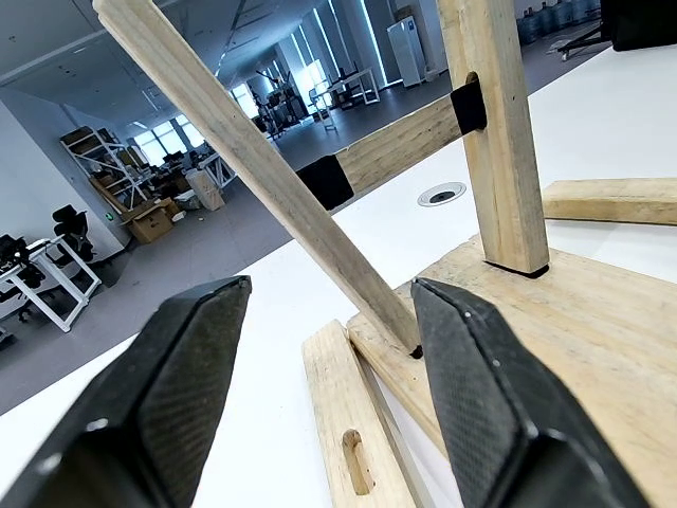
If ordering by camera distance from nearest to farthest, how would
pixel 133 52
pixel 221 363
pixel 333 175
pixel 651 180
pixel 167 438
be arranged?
1. pixel 167 438
2. pixel 221 363
3. pixel 133 52
4. pixel 333 175
5. pixel 651 180

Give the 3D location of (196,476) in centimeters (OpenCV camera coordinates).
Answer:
(-2.9, 4.3, 6.7)

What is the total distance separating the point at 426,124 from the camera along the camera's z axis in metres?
0.173

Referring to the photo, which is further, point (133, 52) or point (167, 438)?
point (133, 52)

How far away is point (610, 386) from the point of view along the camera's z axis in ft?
0.434

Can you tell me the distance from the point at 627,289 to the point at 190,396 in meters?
0.205

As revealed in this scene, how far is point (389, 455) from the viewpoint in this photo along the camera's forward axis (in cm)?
15.0

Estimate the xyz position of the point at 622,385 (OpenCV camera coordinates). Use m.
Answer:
(0.116, 0.047, 0.131)

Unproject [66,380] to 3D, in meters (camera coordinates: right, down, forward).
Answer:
(-0.338, 0.136, 0.397)

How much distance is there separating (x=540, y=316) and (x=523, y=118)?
0.109 meters

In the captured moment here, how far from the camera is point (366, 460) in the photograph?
0.161m

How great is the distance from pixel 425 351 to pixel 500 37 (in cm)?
17.0

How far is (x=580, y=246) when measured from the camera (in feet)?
0.775

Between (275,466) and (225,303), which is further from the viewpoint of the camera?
(275,466)

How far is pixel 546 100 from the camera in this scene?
0.518m

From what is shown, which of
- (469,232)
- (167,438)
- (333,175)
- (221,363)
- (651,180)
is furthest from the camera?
(469,232)

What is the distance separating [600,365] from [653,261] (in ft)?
0.370

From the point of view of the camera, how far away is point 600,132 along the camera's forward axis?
14.32 inches

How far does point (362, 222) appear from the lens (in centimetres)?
42.4

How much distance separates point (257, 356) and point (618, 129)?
1.482ft

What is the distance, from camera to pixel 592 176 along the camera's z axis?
11.88 inches

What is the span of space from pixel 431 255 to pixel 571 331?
0.155 meters

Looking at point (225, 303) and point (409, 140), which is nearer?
point (225, 303)
